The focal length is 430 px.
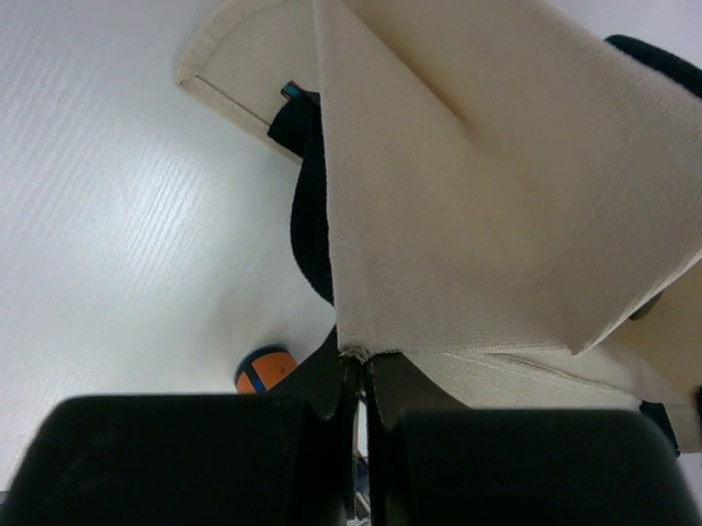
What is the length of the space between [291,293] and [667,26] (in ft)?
1.59

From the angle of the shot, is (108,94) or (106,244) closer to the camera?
(108,94)

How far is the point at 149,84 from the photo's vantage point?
217 millimetres

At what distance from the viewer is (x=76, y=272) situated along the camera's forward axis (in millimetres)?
245

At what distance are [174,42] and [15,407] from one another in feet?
0.80

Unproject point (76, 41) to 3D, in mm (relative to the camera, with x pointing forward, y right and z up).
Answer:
(192, -127, 101)

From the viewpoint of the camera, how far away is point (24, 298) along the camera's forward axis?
0.24m

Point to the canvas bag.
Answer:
(472,218)

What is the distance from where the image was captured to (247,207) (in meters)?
0.29

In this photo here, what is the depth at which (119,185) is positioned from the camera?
234 mm

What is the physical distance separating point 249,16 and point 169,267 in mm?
157

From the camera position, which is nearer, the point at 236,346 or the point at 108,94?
the point at 108,94

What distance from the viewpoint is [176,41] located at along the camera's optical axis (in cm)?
21.2

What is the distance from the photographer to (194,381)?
13.48 inches

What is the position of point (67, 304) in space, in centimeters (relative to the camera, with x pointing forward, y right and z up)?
(25.2, -17.2, -2.4)

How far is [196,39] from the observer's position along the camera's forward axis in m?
0.21

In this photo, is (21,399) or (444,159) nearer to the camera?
(444,159)

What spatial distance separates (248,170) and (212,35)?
0.08m
